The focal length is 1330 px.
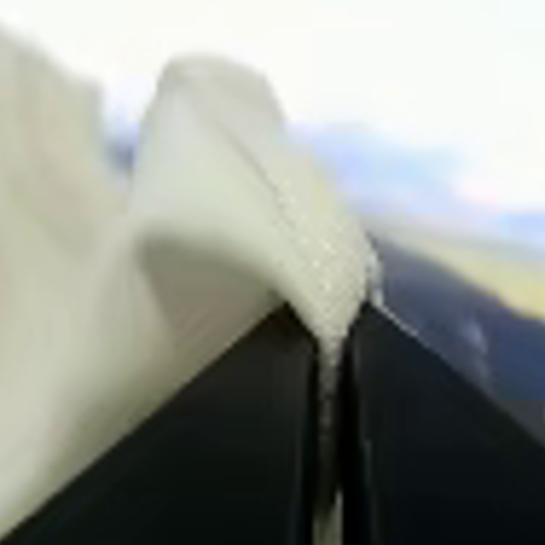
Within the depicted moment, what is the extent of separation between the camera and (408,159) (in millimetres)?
846

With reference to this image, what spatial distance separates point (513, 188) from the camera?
2.647ft

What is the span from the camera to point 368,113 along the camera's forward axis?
0.88 metres

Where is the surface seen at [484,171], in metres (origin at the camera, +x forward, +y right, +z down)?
(0.821, 0.132, -0.063)

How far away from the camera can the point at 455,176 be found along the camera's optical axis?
82.5 centimetres

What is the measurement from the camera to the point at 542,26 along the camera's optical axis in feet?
2.90

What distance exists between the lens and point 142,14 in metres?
1.01

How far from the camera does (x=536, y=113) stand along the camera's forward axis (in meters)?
0.84

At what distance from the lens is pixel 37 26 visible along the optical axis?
1.03 m

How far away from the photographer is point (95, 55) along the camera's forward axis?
993 millimetres

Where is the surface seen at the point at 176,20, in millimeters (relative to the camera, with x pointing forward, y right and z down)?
(994, -72, -190)
